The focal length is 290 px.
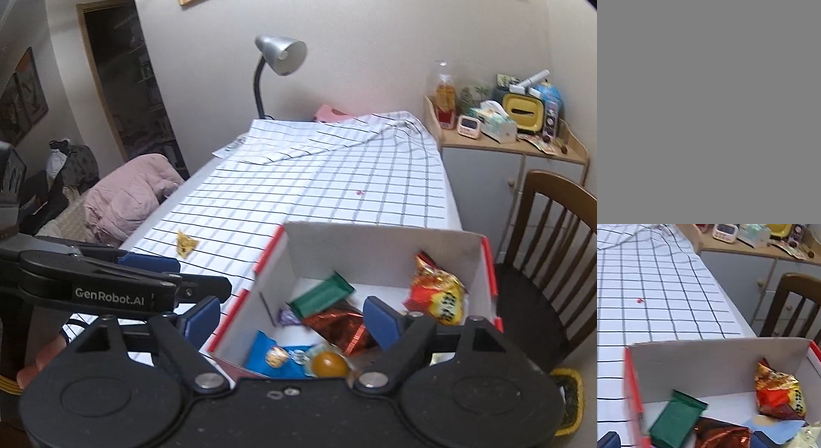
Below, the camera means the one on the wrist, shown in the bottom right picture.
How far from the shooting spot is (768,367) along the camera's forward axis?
0.416m

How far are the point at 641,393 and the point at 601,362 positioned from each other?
10.5 centimetres

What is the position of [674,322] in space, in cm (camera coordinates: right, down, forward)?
(-6.8, -2.7, 55.9)

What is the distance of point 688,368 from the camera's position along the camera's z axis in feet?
1.235

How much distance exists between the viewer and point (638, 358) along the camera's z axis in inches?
13.17

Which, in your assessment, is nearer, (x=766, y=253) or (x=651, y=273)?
(x=651, y=273)

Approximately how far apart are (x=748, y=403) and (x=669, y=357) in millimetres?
161

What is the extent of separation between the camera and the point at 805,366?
439 millimetres

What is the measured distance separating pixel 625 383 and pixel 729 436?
139 millimetres

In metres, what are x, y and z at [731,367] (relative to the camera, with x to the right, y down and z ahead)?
(0.032, 0.044, 0.405)

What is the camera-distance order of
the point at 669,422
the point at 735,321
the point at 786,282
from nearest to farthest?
the point at 669,422 → the point at 735,321 → the point at 786,282

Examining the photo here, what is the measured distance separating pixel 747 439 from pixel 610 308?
0.376 m

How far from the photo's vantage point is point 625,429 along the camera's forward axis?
0.351m

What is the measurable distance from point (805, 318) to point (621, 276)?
0.648 m

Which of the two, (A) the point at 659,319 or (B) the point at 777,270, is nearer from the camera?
(A) the point at 659,319

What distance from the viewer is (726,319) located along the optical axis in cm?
61.1

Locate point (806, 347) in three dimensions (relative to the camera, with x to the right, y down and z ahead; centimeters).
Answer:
(15.2, 1.5, 43.0)

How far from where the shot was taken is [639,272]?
690 mm

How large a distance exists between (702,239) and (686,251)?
0.060 metres

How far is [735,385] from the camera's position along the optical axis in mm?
434

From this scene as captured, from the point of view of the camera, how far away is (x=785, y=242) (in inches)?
44.74

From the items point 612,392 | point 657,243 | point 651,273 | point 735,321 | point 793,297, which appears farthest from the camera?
point 793,297

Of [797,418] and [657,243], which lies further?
[657,243]
